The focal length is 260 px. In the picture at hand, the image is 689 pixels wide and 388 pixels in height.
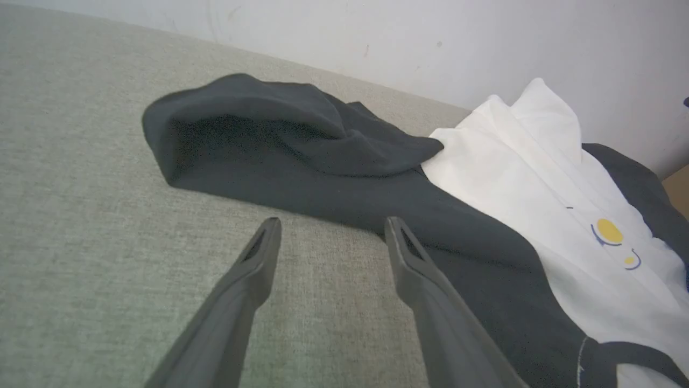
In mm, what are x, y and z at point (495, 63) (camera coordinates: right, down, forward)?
(299, -241, 508)

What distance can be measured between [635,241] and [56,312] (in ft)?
1.373

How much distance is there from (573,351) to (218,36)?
566 millimetres

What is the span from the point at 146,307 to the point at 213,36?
464 mm

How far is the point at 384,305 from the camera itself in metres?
0.139

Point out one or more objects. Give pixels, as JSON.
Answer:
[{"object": "bunched sleeve", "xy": [280, 139]}]

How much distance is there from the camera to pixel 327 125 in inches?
6.14

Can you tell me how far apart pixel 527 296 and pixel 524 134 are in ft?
0.730

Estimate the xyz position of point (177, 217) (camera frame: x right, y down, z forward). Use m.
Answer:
(-0.089, 0.017, 0.142)

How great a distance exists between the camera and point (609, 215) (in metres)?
0.252

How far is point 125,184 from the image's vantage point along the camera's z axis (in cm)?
14.8

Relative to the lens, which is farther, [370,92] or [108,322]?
[370,92]

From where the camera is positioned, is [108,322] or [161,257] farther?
[161,257]

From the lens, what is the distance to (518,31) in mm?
468

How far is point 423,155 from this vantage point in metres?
0.207

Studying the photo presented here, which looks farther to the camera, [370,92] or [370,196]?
[370,92]

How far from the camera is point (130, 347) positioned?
0.102 metres

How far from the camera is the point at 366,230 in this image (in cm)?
16.6
